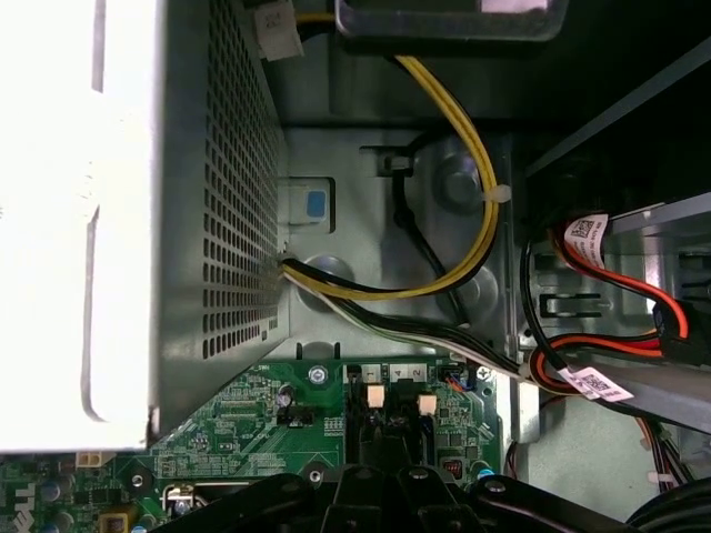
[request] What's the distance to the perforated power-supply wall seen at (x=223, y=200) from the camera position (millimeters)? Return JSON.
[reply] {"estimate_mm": 85}
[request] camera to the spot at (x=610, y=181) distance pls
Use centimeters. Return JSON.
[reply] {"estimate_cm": 13.9}
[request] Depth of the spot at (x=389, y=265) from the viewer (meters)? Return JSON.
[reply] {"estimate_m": 0.207}
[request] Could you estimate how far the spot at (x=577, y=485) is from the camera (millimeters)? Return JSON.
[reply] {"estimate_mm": 211}
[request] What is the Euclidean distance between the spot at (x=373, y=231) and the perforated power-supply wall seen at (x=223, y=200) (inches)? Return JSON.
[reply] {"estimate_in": 5.1}
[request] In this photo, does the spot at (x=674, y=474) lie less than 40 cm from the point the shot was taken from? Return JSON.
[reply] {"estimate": true}
